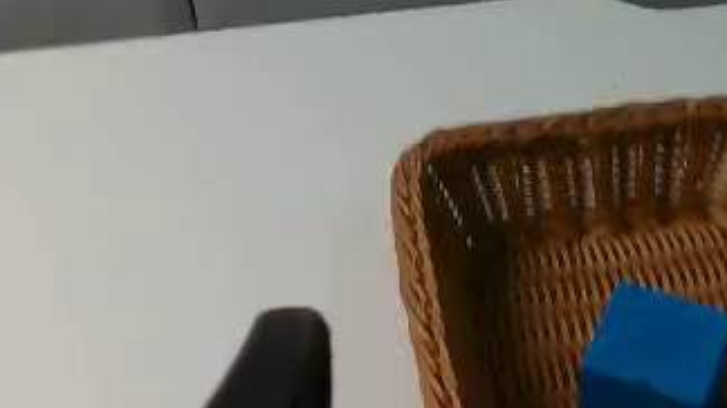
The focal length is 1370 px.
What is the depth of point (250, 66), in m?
0.836
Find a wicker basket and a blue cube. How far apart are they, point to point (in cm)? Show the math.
Wicker basket: at (703, 200), depth ≈ 68.4 cm
Blue cube: at (654, 364), depth ≈ 54.9 cm
Offset across the image ≈ 6.9 cm
Depth offset = 68.4 - 54.9 = 13.5 cm
Total distance = √(offset across the image² + depth offset²) = √(6.9² + 13.5²) = 15.2 cm
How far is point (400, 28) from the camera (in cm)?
85.4
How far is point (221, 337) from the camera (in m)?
0.664
